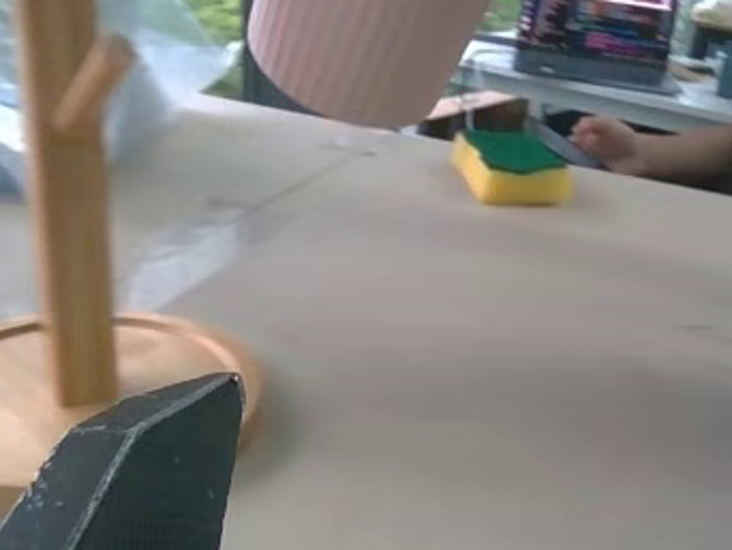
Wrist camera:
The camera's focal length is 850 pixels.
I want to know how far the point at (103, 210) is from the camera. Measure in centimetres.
Roughly 27.9 centimetres.
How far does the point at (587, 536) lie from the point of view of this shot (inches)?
Estimated at 10.3 inches.
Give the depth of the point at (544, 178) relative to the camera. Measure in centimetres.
About 58.1 centimetres.
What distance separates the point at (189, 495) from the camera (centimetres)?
Depth: 8.4 centimetres.
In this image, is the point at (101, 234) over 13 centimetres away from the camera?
Yes.
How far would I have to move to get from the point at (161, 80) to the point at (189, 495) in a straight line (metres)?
About 0.622 metres, straight-line.
